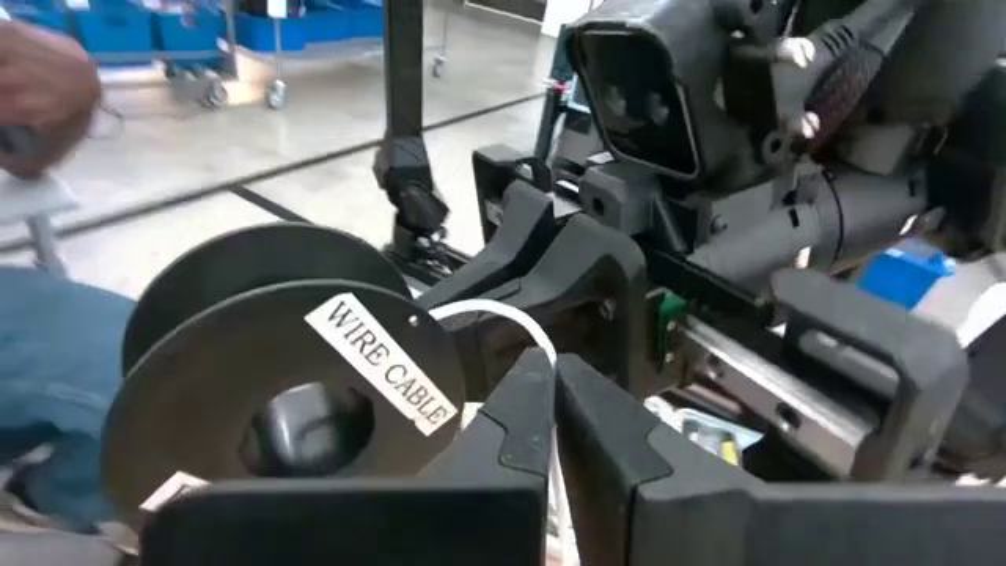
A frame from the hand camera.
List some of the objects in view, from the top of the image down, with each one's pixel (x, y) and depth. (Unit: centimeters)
blue plastic bin: [329, 25]; 350.5 cm
blue plastic bin: [104, 30]; 250.4 cm
blue plastic bin: [200, 30]; 282.5 cm
blue plastic bin: [255, 33]; 302.4 cm
metal cart: [205, 85]; 291.7 cm
metal cart: [277, 90]; 310.4 cm
black cable spool: [234, 321]; 8.1 cm

